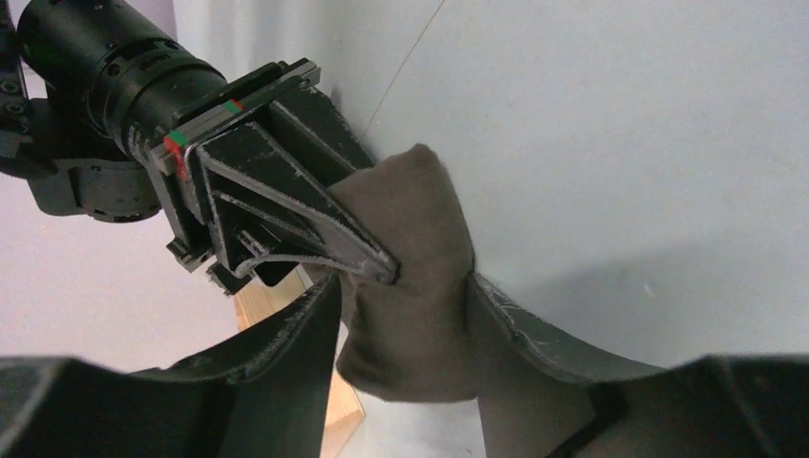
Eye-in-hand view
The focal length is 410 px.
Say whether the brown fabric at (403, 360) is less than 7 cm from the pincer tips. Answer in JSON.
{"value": true}
